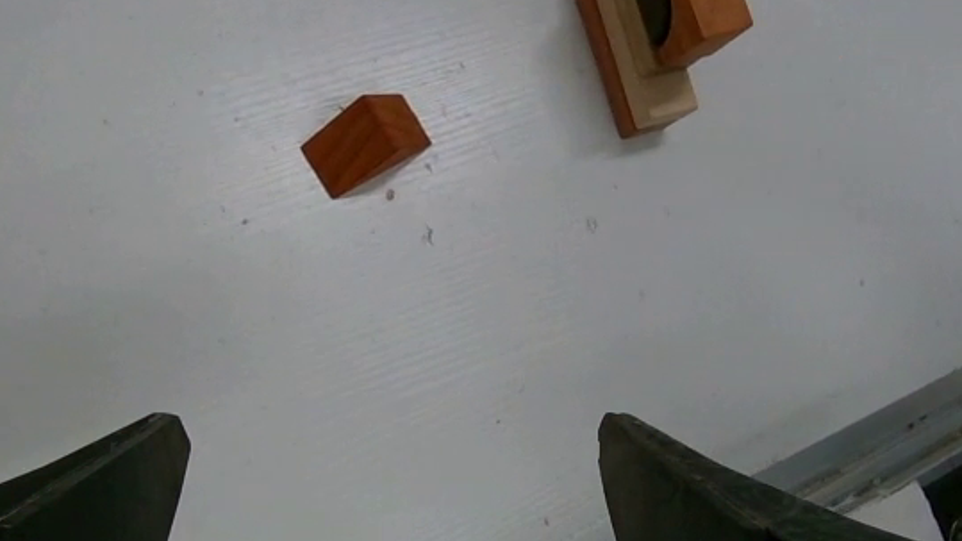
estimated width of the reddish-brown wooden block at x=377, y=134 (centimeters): 3.2
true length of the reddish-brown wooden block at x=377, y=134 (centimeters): 5.6
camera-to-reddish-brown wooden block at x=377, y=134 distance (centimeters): 30.9
